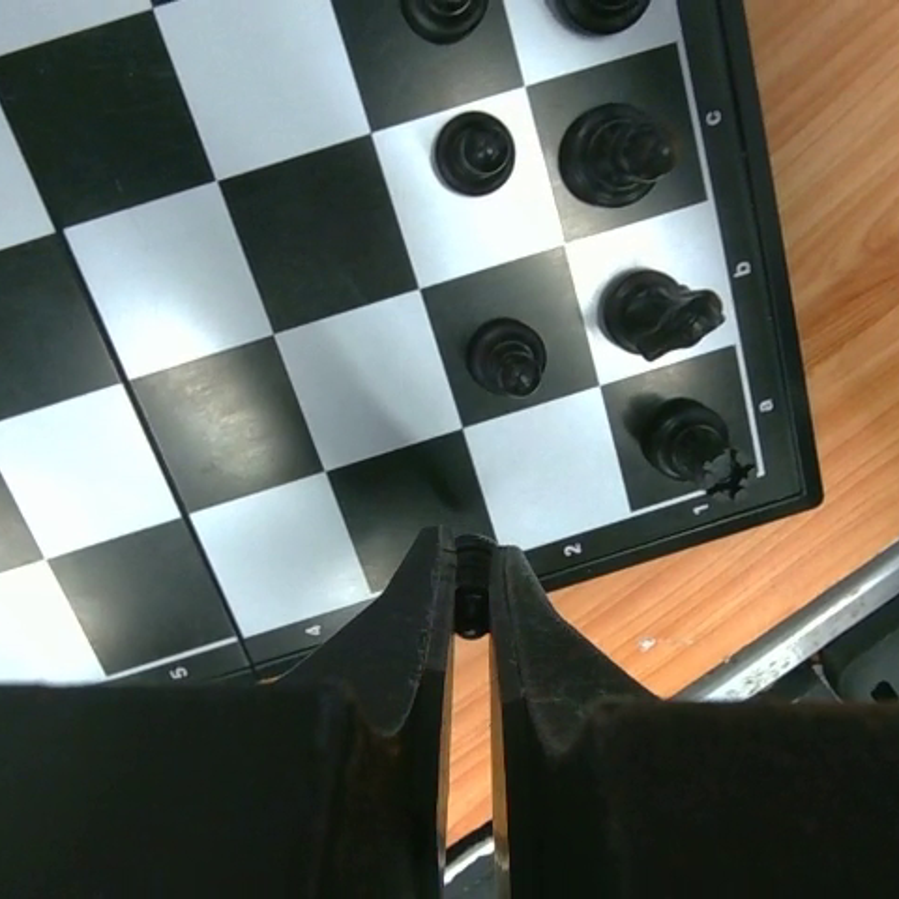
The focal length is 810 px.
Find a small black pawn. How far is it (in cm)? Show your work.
Location: (504, 347)
Endpoints: (469, 347), (544, 366)
Span in pixels = √((544 − 469)² + (366 − 347)²) = 77 px
Real span ≈ 1.6 cm
Distance from the camera = focal length × real span / span in pixels = 810 × 1.6 / 77 = 16.8 cm
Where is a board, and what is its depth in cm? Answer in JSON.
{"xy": [90, 276], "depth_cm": 16.0}
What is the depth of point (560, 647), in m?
0.093
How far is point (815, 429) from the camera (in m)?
0.205
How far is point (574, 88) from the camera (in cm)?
15.9
